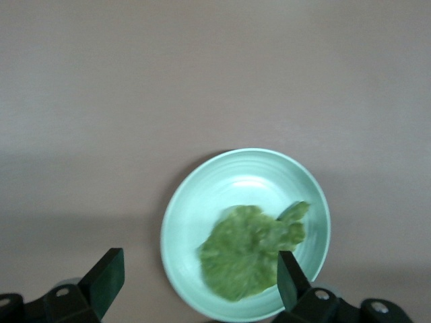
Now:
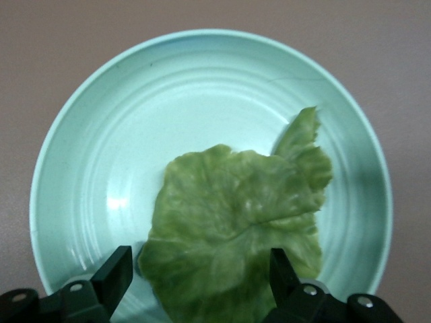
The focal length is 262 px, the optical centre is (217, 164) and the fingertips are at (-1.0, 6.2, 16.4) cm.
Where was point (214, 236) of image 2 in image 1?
[240, 251]
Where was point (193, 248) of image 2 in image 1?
[227, 253]
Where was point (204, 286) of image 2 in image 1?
[227, 272]
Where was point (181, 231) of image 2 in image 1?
[224, 243]
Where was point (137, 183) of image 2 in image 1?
[211, 212]
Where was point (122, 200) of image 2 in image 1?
[202, 218]
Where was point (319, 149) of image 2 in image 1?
[302, 226]
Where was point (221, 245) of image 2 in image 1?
[241, 256]
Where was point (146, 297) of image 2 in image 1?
[196, 268]
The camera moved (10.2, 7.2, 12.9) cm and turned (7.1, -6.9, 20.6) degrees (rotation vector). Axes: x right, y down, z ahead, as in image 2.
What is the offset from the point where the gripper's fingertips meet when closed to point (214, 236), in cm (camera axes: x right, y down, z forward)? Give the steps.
In image 1: (240, 251)
Lens distortion: small
Corrected for the turn = (240, 251) rotated by (-7.1, 6.9, -20.6) degrees = (311, 270)
Parallax in x = 311 - 214 = 97 px
Pixels from centre = 311 - 217 = 94 px
Depth = (focal length * move right - pixels from centre * move ahead) / parallax = (262 * 10.2 - 94 * 12.9) / 97 = (2672.4 - 1212.6) / 97 = 1459.8 / 97 = 15.0 cm
Right of the camera = (x - centre x) * depth / focal length = (214 - 217) * 15.0 / 262 = -0.2 cm
Down from the camera = (y - centre y) * depth / focal length = (236 - 164) * 15.0 / 262 = 4.1 cm
Offset = (right, down, depth) - fingertips = (-0.2, 4.1, 15.0) - (-1.0, 6.2, 16.4) = (0.8, -2.1, -1.4) cm
Is that point where the fingertips would close? no
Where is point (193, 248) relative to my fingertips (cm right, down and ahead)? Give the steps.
In image 1: (227, 253)
Lens distortion: small
Corrected for the turn = (227, 253) rotated by (-7.1, 6.9, -20.6) degrees = (299, 277)
Parallax in x = 299 - 193 = 106 px
Pixels from centre = 299 - 217 = 82 px
Depth = (focal length * move right - pixels from centre * move ahead) / parallax = (262 * 10.2 - 82 * 12.9) / 106 = (2672.4 - 1057.8) / 106 = 1614.6 / 106 = 15.2 cm
Right of the camera = (x - centre x) * depth / focal length = (193 - 217) * 15.2 / 262 = -1.4 cm
Down from the camera = (y - centre y) * depth / focal length = (248 - 164) * 15.2 / 262 = 4.9 cm
Offset = (right, down, depth) - fingertips = (-1.4, 4.9, 15.2) - (-1.0, 6.2, 16.4) = (-0.4, -1.3, -1.2) cm
Is that point where the fingertips would close? maybe
